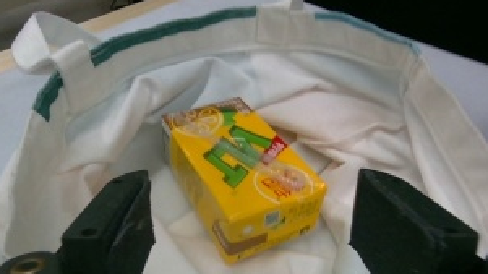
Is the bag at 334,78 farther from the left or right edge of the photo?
Left.

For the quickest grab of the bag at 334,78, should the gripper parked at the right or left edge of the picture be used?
Right.

